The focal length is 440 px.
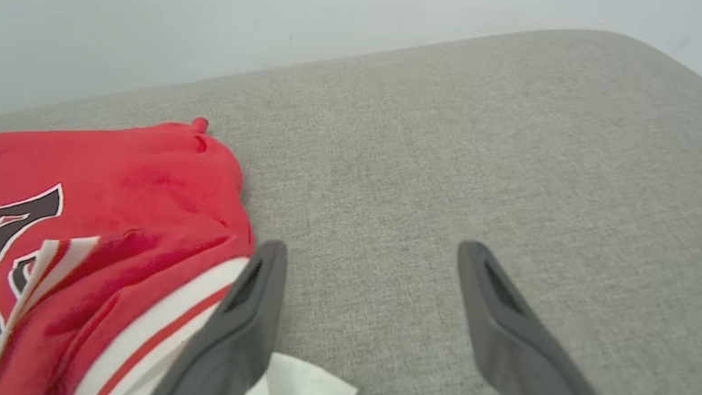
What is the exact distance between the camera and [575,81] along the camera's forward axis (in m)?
0.322

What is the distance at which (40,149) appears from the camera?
0.963ft

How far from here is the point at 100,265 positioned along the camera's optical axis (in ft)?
0.531

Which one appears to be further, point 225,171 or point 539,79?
point 539,79

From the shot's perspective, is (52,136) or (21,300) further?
(52,136)

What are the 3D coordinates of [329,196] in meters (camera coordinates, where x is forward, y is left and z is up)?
(0.240, 0.012, 0.001)

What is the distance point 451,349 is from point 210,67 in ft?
1.649

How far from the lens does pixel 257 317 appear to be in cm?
8.2

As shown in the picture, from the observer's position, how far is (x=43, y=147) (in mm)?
295

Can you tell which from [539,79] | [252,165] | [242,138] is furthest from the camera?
[539,79]

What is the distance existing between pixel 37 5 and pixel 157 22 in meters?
0.128

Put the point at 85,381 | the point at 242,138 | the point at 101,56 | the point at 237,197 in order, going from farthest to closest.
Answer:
1. the point at 101,56
2. the point at 242,138
3. the point at 237,197
4. the point at 85,381

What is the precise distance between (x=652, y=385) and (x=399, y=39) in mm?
500

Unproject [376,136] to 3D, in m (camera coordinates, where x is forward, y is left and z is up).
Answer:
(0.281, -0.016, 0.039)

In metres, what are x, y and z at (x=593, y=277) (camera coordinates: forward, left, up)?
(0.190, -0.109, -0.036)

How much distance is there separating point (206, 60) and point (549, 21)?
1.460 ft

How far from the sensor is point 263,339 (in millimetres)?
84

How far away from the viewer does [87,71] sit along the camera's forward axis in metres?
0.552

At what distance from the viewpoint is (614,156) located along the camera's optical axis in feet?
0.824

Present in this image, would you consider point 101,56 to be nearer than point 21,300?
No

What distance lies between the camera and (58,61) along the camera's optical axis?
1.775ft

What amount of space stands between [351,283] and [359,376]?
0.044 meters

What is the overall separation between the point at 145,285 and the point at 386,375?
0.094m
